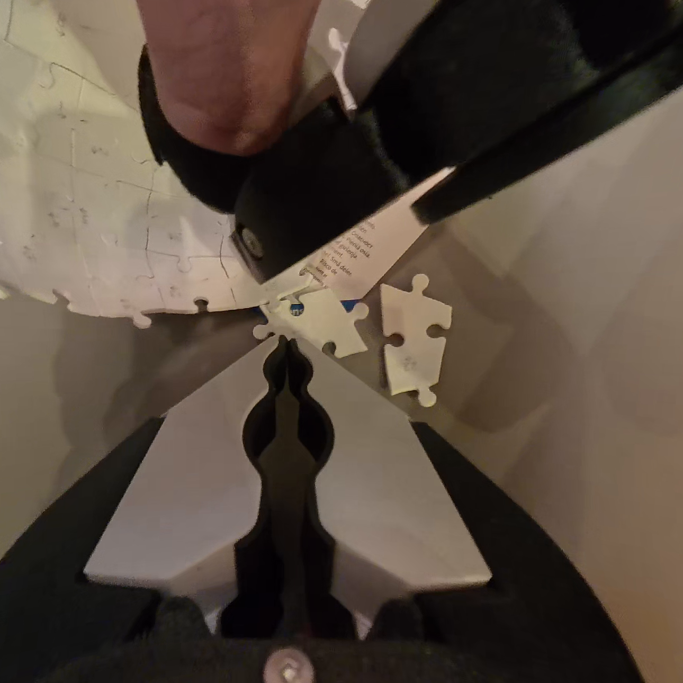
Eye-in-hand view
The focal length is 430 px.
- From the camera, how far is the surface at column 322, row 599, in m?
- 0.126 m
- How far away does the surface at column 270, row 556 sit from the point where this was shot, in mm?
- 131 mm
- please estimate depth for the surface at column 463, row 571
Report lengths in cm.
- 6.5 cm
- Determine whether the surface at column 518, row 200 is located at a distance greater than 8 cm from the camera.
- yes
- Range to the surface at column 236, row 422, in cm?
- 9.1 cm
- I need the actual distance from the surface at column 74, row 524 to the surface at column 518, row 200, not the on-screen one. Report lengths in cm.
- 17.2 cm
